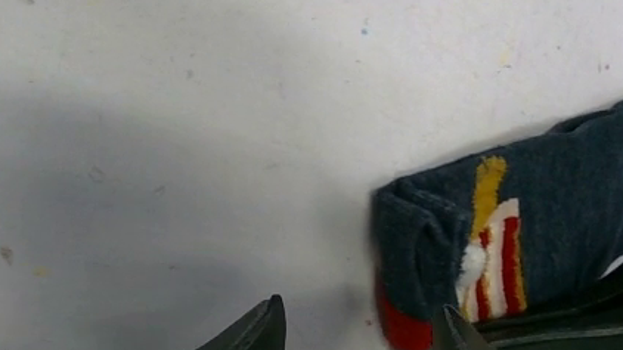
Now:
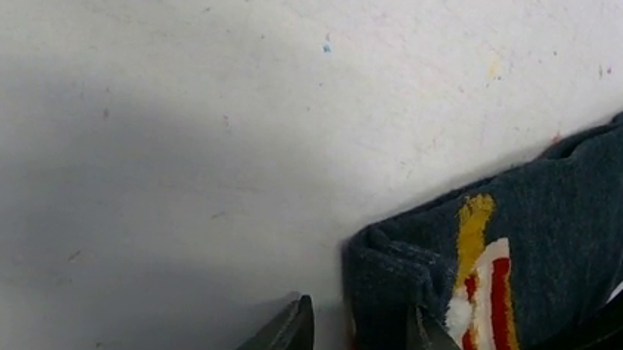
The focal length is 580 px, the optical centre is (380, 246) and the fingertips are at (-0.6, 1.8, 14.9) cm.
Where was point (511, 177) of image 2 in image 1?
[522, 145]
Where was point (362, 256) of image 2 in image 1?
[390, 202]
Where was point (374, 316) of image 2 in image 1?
[397, 256]
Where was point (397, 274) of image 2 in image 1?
[419, 220]
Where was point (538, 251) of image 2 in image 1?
[544, 213]
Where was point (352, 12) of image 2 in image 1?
[386, 2]
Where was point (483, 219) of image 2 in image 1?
[496, 179]
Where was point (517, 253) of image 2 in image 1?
[525, 213]
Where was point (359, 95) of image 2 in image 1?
[389, 73]
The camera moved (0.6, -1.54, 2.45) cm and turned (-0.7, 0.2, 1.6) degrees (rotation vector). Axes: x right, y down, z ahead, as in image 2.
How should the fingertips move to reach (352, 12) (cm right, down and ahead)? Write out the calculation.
In image 1: (386, 2)
Lens distortion: small
Without the rotation = (386, 2) rotated by (0.7, -0.2, -1.6) degrees = (377, -6)
Disparity in x = 377 − 352 = 25 px
Pixels from centre = 377 − 380 = -3 px
Depth = (focal length × move right − pixels from centre × move ahead) / disparity = (580 × 0.6 − (-3) × 2.45) / 25 = (348 − (-7.35)) / 25 = 355.35 / 25 = 14.2 cm
Right of the camera = (x − centre x) × depth / focal length = (352 − 380) × 14.2 / 580 = -0.7 cm
Down from the camera = (y − centre y) × depth / focal length = (12 − 246) × 14.2 / 580 = -5.7 cm
From the fingertips = (right, down, depth) − fingertips = (-0.7, -5.7, 14.2) − (-0.6, 1.8, 14.9) = (-0.1, -7.5, -0.7) cm
Would closing now pinch that exact spot? no
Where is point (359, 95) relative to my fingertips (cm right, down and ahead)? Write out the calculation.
In image 1: (389, 73)
Lens distortion: small
Without the rotation = (389, 73) rotated by (0.7, -0.2, -1.6) degrees = (382, 65)
Disparity in y = 65 − 95 = -30 px
Pixels from centre = 65 − 246 = -181 px
Depth = (focal length × move down − pixels from centre × move ahead) / disparity = (580 × (-1.54) − (-181) × 2.45) / (-30) = (-893.2 − (-443.45)) / (-30) = -449.75 / (-30) = 15.0 cm
Right of the camera = (x − centre x) × depth / focal length = (359 − 380) × 15.0 / 580 = -0.5 cm
Down from the camera = (y − centre y) × depth / focal length = (95 − 246) × 15.0 / 580 = -3.9 cm
From the fingertips = (right, down, depth) − fingertips = (-0.5, -3.9, 15.0) − (-0.6, 1.8, 14.9) = (0.1, -5.7, 0.1) cm
Would closing now pinch that exact spot? no
